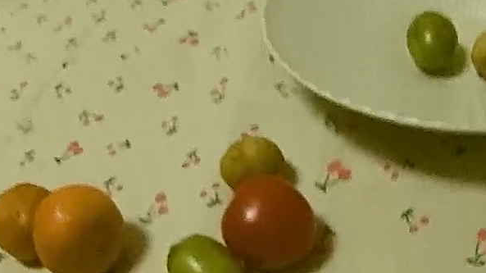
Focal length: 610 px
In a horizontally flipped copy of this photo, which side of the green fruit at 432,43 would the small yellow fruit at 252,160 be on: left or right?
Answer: Right.
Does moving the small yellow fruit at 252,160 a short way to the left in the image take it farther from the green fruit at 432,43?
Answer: Yes.
